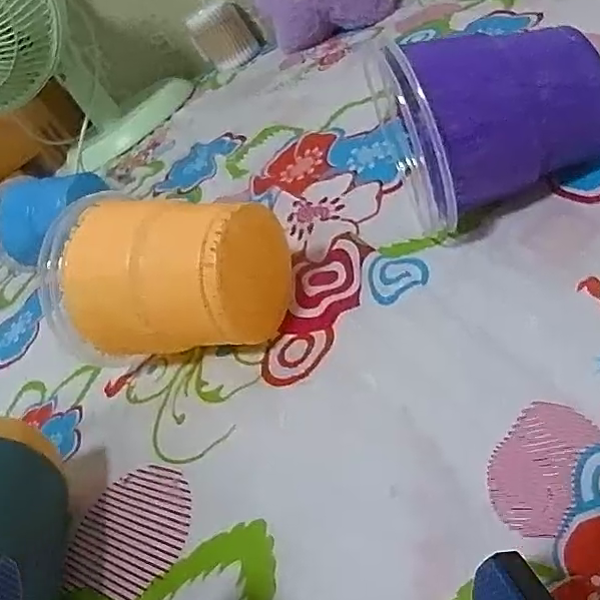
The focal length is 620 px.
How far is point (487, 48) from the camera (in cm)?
17.2
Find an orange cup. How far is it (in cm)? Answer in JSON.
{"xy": [136, 276], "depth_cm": 21.8}
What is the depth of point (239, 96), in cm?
50.4
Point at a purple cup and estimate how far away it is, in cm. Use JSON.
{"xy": [492, 113], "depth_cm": 17.0}
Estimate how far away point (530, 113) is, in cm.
17.1
